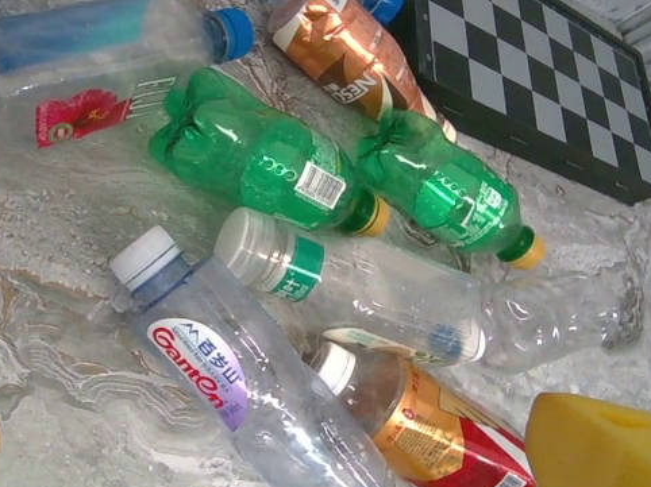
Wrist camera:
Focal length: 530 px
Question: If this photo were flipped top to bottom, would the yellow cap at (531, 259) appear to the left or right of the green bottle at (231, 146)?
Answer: right

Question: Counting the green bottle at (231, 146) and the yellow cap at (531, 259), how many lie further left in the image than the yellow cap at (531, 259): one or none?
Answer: one

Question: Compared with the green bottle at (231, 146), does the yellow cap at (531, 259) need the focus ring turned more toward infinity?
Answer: yes

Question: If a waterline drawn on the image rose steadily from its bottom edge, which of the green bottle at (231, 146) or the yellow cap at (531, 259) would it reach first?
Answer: the yellow cap

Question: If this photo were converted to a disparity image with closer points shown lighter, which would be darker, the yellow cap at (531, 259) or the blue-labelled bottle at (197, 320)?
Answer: the yellow cap

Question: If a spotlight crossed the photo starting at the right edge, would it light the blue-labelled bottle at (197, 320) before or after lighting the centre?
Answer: after

